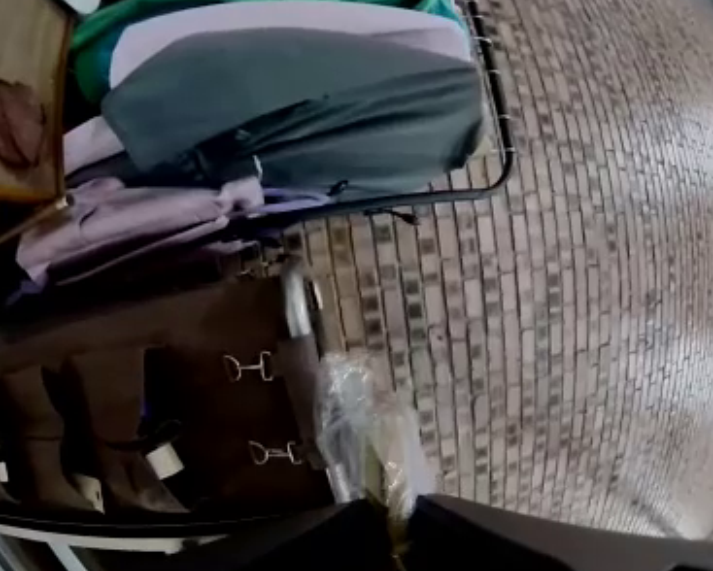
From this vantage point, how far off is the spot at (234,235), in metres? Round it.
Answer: From the lens, the spot at (234,235) is about 0.56 metres away.
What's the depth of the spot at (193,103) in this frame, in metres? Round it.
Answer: Along the camera's viewing axis, the spot at (193,103) is 0.34 metres out.
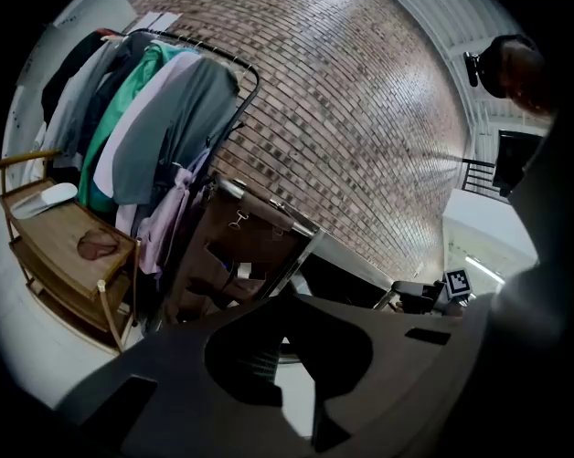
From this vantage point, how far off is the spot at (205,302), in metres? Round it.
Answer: From the lens, the spot at (205,302) is about 0.42 metres away.
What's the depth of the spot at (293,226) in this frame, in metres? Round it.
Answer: Along the camera's viewing axis, the spot at (293,226) is 0.38 metres out.
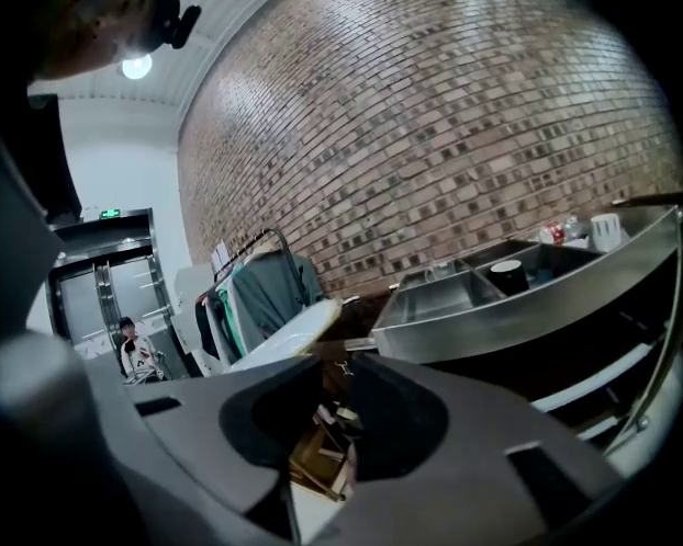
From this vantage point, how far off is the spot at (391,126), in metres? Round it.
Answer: From the lens, the spot at (391,126) is about 0.59 metres away.
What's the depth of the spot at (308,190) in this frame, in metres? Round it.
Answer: Along the camera's viewing axis, the spot at (308,190) is 0.87 metres out.
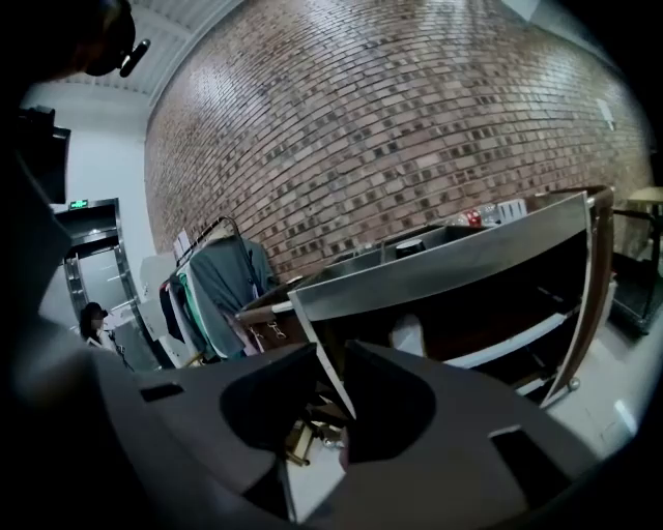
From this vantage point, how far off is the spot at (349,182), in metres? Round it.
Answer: From the lens, the spot at (349,182) is about 0.72 metres away.
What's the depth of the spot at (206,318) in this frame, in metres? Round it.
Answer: Along the camera's viewing axis, the spot at (206,318) is 0.60 metres out.
